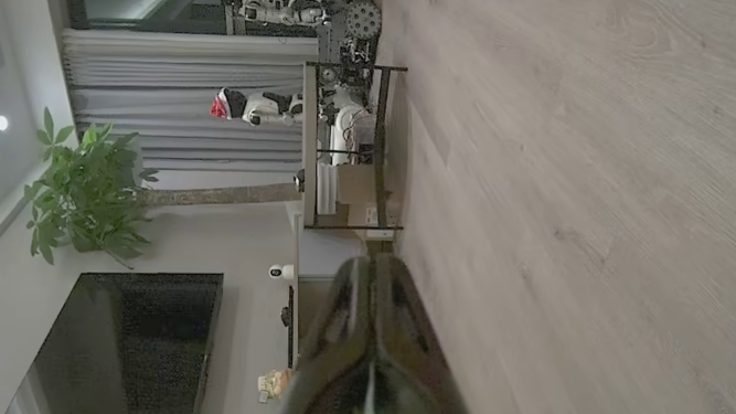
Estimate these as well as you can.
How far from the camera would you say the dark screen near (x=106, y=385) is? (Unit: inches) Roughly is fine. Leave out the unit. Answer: 91
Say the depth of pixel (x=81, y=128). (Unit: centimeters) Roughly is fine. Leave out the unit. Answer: 400
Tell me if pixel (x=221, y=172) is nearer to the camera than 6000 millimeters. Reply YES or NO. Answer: YES
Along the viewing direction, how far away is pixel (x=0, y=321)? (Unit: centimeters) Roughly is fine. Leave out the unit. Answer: 288
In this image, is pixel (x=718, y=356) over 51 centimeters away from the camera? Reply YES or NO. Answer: YES
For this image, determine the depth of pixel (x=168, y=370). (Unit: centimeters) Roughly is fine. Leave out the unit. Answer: 235
